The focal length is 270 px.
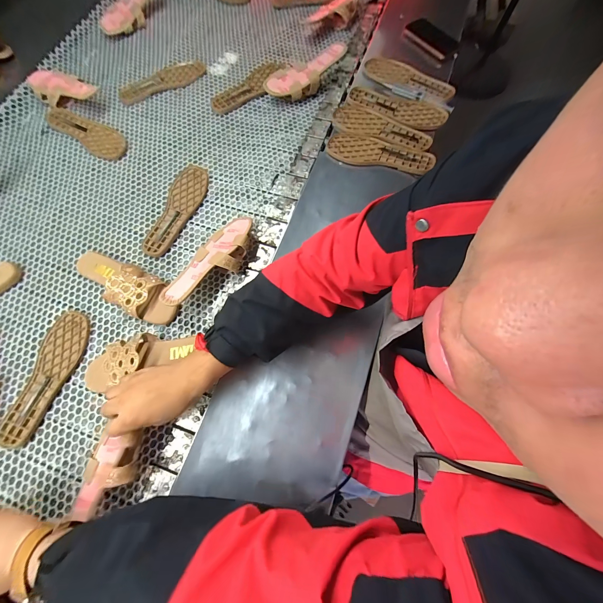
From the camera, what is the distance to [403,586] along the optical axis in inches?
7.92

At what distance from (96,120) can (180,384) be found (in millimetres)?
775

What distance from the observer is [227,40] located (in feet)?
2.637

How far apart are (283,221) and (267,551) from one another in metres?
0.551

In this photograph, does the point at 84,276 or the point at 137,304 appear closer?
the point at 137,304

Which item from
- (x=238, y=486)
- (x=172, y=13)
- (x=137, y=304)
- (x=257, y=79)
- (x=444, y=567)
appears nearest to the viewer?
(x=444, y=567)

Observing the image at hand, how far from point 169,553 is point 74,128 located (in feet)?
3.083

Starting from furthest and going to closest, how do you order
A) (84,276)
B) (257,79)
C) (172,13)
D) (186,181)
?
(172,13)
(257,79)
(186,181)
(84,276)

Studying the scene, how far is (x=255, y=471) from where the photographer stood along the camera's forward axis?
437mm

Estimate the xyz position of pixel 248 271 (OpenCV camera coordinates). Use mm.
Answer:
(-114, -64, 578)

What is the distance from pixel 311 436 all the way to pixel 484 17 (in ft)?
7.767

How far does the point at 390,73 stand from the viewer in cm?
68.3

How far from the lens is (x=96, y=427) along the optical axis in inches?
19.08

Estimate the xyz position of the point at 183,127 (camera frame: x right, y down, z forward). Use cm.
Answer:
(-30.9, -45.4, 70.8)

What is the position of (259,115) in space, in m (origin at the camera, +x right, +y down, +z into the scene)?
(-0.110, -0.486, 0.707)

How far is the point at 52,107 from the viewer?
0.719m

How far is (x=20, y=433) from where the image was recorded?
47.3 cm

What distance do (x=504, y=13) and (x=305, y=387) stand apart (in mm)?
1929

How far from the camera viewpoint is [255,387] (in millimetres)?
475

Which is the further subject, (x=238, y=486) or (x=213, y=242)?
(x=213, y=242)

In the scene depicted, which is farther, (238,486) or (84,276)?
(84,276)

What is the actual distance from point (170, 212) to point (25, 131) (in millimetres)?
495

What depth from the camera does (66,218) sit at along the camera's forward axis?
0.625 metres
